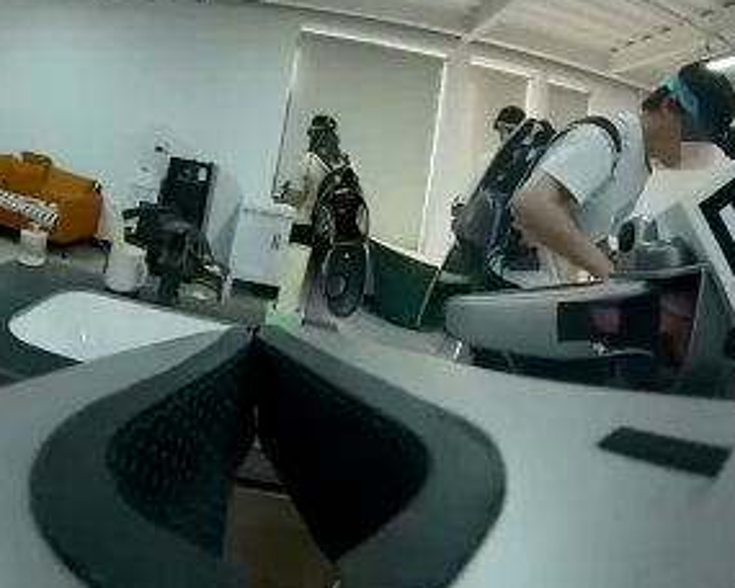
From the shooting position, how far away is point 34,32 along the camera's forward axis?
2.232m

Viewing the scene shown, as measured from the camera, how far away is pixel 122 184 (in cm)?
298.8

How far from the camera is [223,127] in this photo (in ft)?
10.159

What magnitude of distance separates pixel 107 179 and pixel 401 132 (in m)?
2.903

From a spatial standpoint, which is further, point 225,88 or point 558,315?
point 225,88

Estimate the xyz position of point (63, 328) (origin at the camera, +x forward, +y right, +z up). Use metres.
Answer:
(0.591, -0.528, -0.106)

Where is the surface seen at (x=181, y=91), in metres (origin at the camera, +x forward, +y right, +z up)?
(2.884, -1.639, 1.771)

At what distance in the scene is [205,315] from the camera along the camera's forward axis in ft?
2.703

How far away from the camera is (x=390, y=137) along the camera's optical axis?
363.6 centimetres

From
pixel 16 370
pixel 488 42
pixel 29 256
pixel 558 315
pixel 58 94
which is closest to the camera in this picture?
pixel 558 315

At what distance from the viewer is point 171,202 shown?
2.843 metres

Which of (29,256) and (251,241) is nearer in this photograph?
(29,256)

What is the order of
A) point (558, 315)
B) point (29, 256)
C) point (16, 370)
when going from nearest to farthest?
point (558, 315)
point (16, 370)
point (29, 256)

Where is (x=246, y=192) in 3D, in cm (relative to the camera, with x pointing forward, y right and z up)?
(333.0, -107.3, 88.4)

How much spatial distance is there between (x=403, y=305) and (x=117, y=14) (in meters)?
3.809

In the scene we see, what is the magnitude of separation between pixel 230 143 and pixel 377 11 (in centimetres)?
186.1

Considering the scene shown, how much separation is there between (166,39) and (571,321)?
3871mm

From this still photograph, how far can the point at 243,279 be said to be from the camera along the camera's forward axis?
310.8 centimetres

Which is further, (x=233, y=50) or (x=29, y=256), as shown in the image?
(x=233, y=50)

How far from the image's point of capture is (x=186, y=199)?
2.871 metres

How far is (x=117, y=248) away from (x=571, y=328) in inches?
33.21

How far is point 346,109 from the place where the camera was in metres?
3.434

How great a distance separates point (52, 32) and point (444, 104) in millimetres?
4103
